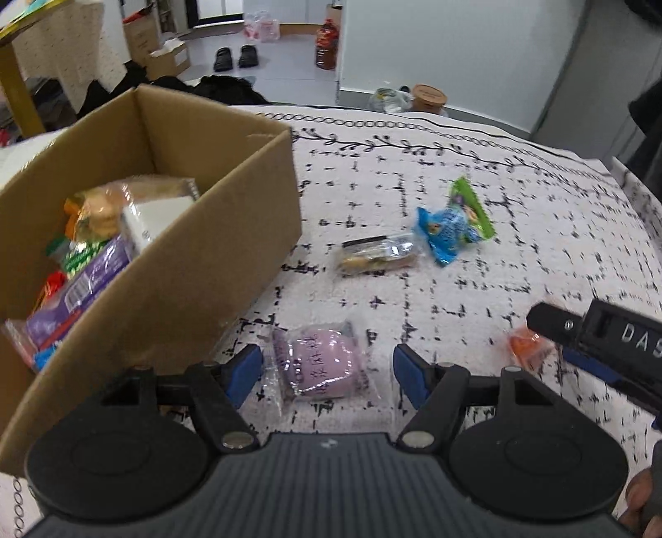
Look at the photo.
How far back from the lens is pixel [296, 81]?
about 128.1 centimetres
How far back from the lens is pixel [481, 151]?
about 27.8 centimetres
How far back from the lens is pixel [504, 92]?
about 99.0 centimetres
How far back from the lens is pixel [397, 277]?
about 20.3 centimetres
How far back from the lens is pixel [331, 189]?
about 24.9 centimetres
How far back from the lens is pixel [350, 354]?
about 16.4 centimetres
